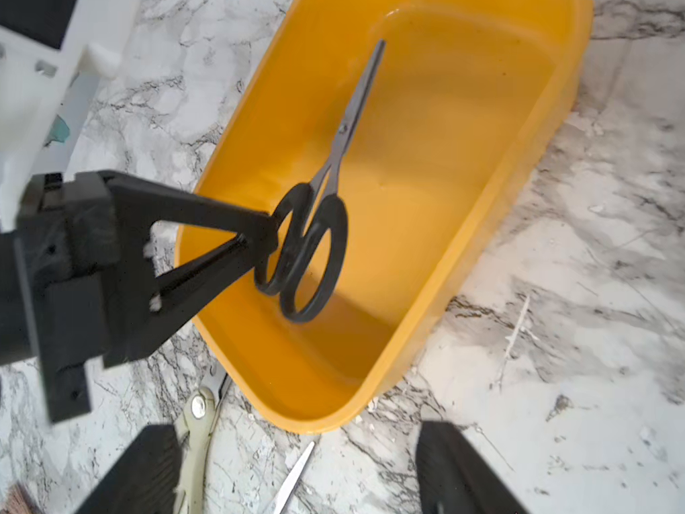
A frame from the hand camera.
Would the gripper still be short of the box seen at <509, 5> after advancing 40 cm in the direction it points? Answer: no
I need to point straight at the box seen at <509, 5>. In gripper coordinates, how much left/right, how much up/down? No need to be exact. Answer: right by 12 cm, up by 6 cm
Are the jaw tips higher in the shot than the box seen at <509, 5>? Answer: no
